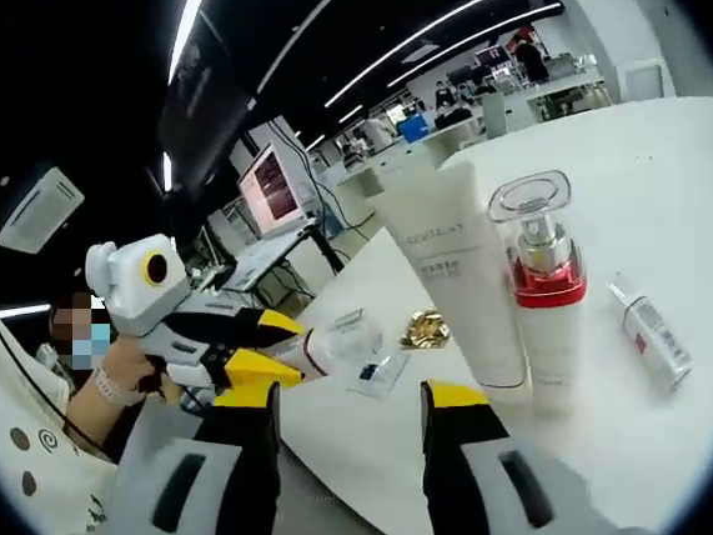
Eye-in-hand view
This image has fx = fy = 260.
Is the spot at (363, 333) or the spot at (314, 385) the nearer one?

The spot at (363, 333) sits closer.

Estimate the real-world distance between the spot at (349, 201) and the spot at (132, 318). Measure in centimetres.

It's about 376.2cm.

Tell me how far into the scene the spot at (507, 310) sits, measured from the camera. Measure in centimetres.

The spot at (507, 310) sits about 12.1cm away.

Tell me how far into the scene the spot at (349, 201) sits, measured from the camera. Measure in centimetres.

I'd say 377.0cm.

